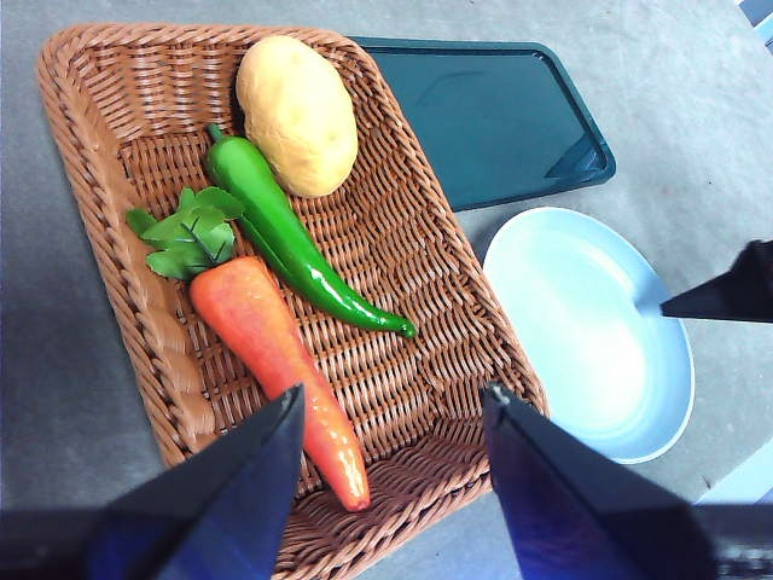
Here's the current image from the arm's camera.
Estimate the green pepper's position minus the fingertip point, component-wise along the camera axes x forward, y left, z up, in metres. 0.181, 0.090, 0.098
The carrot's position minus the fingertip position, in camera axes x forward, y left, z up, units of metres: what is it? 0.138, 0.078, 0.023
